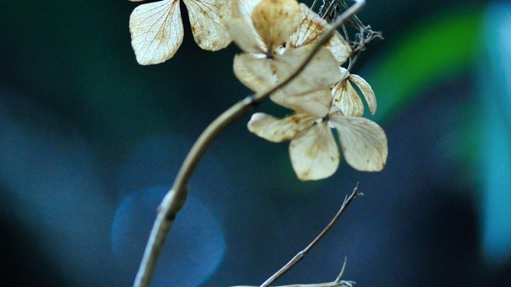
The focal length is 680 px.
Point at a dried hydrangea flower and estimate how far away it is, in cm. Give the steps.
Position in the image: (323, 142)
Endpoints: (247, 126), (387, 151)
Size in pixels = sqrt((387 - 247)^2 + (151 - 126)^2) = 142 px
Actual size ≈ 2.9 cm
Distance from the camera = focal length * actual size / size in pixels = 680 * 2.9 / 142 = 13.9 cm
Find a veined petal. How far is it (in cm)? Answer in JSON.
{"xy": [210, 13], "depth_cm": 15.4}
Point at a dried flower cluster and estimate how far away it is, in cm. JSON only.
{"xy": [262, 52], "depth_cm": 13.4}
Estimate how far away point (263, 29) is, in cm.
13.3
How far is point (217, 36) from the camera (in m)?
0.155
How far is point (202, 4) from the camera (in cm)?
15.4
